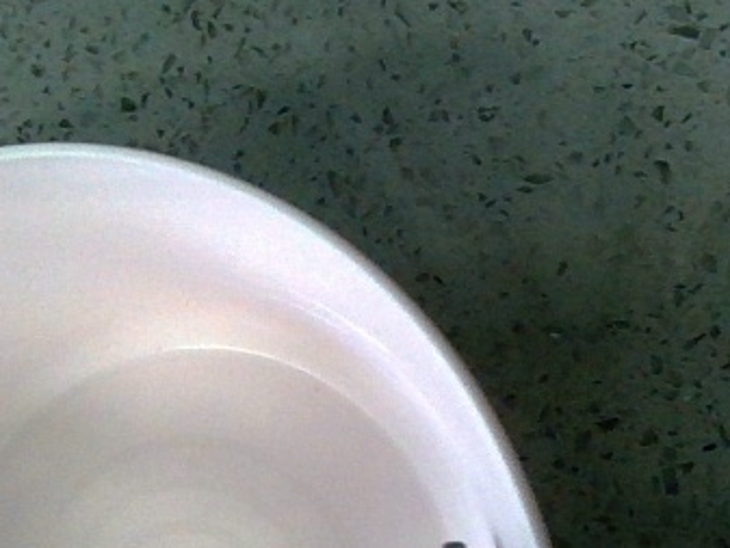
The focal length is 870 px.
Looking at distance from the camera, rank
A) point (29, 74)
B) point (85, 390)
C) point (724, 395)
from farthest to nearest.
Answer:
point (29, 74) → point (85, 390) → point (724, 395)

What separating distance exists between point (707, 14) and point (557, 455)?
6.8 centimetres

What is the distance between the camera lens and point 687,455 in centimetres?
11.2

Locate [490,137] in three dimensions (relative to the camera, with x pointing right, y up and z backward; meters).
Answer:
(0.019, 0.020, -0.131)

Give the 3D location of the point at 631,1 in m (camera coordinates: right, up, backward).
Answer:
(0.040, 0.041, -0.131)

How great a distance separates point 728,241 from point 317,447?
6.5 centimetres

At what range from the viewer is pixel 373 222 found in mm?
133

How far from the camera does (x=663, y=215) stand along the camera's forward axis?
121mm

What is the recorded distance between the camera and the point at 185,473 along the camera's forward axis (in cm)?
12.7

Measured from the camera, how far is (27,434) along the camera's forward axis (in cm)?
13.5

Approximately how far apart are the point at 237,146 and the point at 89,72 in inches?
1.22

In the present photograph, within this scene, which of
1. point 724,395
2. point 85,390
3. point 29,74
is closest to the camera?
point 724,395

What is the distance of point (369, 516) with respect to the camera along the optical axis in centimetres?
12.0

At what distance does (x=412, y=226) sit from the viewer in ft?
0.430

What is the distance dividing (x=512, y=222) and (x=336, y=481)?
0.045 metres

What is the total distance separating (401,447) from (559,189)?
1.72 inches

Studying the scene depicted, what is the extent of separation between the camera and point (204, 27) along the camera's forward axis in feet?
0.490

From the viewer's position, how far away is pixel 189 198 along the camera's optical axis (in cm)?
9.4

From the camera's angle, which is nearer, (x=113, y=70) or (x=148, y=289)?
(x=148, y=289)

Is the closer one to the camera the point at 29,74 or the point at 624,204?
the point at 624,204

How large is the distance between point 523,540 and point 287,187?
7.9 centimetres

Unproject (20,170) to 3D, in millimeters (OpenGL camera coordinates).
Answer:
(-37, 11, -97)
